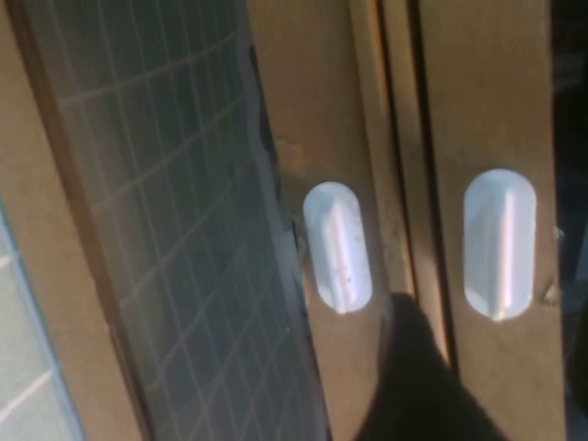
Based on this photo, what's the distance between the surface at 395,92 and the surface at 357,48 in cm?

1.4

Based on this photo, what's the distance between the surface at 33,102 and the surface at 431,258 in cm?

12.8

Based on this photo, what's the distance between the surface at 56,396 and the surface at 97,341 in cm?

3.5

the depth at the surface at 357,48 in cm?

13.9

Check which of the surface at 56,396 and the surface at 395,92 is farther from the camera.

surface at 56,396

